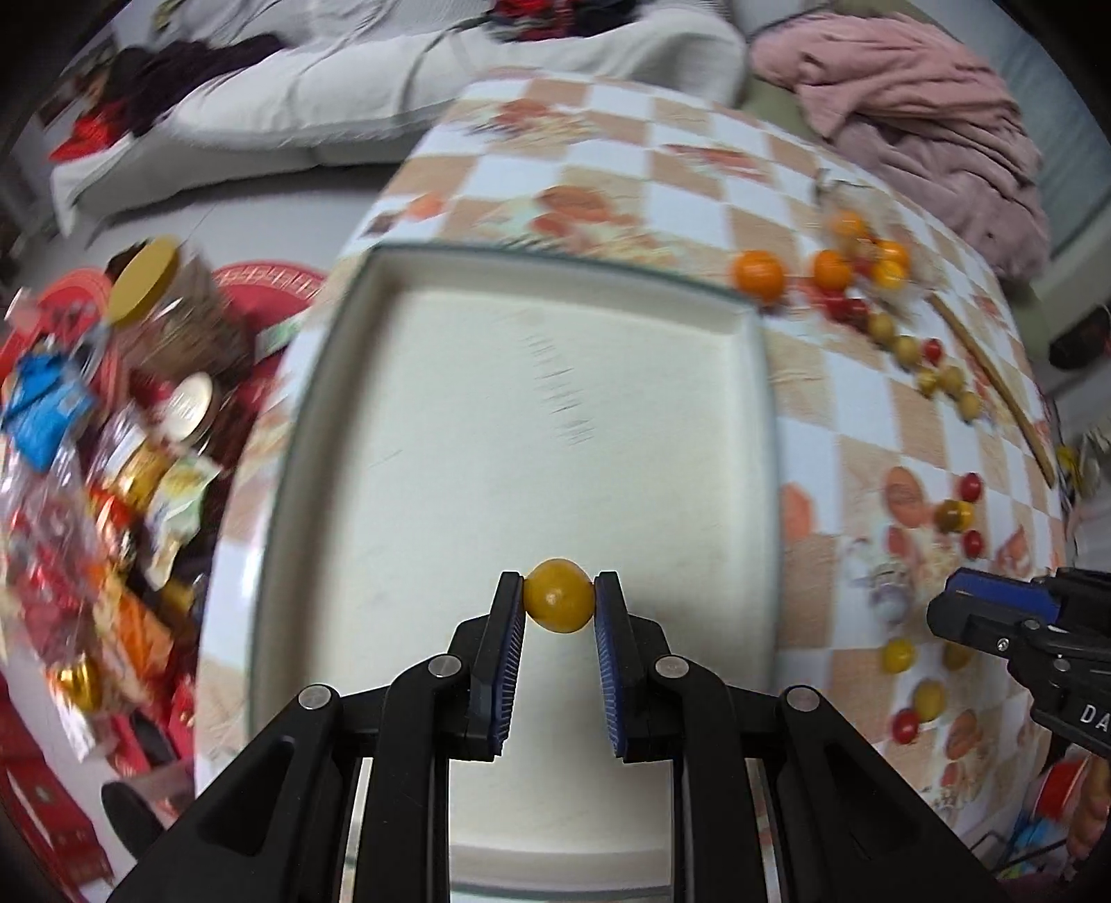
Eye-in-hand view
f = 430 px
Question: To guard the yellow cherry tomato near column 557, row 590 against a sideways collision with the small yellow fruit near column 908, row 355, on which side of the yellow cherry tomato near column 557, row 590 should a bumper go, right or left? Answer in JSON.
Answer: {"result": "right"}

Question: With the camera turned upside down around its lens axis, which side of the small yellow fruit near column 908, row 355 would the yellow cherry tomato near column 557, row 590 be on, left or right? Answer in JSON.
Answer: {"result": "right"}

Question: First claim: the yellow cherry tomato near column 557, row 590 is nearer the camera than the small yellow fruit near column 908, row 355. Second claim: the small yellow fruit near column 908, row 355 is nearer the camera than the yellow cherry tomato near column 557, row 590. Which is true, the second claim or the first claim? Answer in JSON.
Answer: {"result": "the first claim"}

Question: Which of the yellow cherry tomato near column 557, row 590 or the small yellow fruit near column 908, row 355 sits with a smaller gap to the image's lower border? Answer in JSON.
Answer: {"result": "the yellow cherry tomato"}

